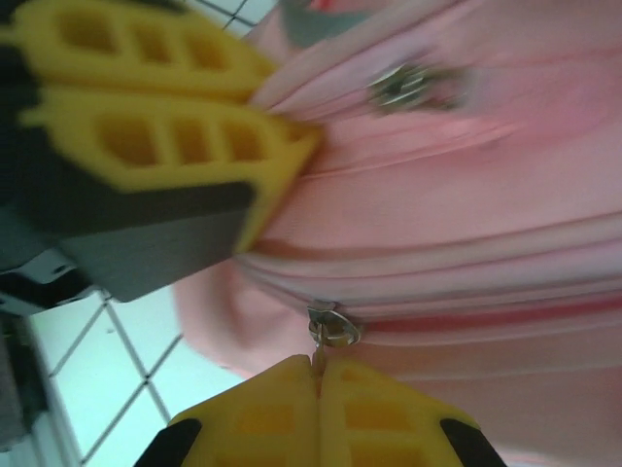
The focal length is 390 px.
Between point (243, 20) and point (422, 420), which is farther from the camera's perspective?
point (243, 20)

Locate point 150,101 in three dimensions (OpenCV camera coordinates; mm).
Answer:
(-30, -25, 71)

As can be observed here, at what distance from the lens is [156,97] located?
0.241ft

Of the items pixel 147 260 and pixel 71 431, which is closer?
pixel 147 260

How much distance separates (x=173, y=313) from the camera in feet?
1.060

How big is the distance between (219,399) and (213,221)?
0.108 ft

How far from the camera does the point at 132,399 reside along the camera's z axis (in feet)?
1.053

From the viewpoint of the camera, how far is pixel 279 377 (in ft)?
0.258

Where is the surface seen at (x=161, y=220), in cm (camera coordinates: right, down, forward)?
(-2.5, -0.3, 6.4)

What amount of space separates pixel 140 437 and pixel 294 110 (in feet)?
1.031

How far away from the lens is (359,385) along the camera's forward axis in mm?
75

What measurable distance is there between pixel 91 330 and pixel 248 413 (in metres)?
0.368

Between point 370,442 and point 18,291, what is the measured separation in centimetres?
7.9

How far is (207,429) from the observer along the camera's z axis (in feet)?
0.199

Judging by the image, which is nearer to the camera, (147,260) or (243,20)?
(147,260)

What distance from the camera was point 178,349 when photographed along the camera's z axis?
1.019ft

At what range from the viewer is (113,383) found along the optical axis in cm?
33.7
